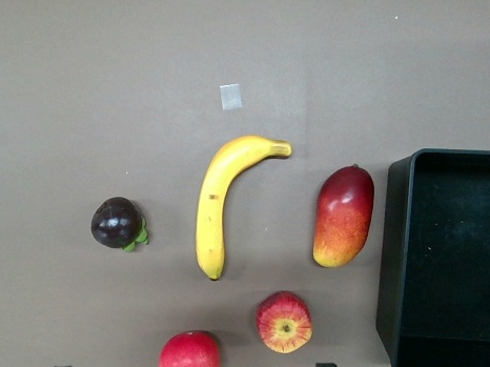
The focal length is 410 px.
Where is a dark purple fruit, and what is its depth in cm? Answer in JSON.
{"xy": [116, 222], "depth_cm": 47.5}
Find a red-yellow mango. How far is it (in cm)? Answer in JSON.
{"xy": [343, 216], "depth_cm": 45.1}
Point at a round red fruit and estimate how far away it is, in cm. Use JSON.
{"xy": [190, 364], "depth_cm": 47.8}
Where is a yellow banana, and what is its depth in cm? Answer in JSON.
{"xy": [220, 206], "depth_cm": 48.3}
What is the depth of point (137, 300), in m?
0.541
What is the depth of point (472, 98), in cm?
47.8
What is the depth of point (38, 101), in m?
0.521
